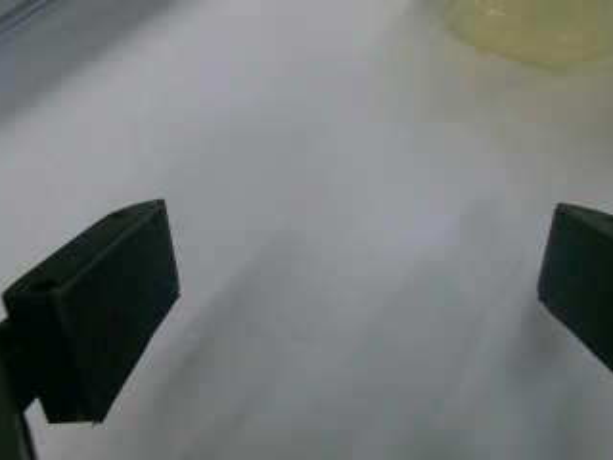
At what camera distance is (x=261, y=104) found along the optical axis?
0.148 m

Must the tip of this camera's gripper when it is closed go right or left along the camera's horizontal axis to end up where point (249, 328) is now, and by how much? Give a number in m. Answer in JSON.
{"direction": "left", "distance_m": 0.032}

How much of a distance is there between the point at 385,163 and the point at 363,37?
56 millimetres

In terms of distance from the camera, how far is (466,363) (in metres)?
0.108

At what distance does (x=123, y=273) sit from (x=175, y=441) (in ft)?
0.183

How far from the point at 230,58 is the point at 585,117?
12.7 cm

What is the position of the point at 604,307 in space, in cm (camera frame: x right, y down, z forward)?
(5.6, 1.5, 7.5)

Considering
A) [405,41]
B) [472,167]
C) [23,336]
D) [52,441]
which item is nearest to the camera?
[23,336]

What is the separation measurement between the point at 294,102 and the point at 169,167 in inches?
1.90

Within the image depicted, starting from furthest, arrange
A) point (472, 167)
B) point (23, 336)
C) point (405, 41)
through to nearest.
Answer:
point (405, 41)
point (472, 167)
point (23, 336)

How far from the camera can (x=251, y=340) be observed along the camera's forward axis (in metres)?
0.116

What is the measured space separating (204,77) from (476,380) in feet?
0.444

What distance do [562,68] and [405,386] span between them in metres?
0.124

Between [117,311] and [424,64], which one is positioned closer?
[117,311]

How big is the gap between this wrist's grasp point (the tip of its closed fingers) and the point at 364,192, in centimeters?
2.4

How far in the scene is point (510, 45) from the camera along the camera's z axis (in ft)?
0.488

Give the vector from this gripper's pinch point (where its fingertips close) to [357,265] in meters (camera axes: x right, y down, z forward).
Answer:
(-0.001, 0.008, 0.011)

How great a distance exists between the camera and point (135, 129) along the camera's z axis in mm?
149

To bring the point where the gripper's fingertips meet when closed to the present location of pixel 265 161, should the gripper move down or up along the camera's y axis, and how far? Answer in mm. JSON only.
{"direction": "up", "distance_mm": 24}

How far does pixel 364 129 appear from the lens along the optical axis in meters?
0.140

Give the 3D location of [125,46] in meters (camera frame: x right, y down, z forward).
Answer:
(-0.070, -0.071, 0.165)

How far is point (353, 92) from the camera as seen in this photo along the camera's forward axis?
14.7 centimetres

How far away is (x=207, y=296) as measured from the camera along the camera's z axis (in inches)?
4.80

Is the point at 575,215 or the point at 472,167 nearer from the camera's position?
the point at 575,215

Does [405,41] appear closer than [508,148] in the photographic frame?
No

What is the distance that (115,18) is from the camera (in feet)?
0.564

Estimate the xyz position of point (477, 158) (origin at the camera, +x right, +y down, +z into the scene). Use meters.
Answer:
(0.056, -0.023, 0.132)
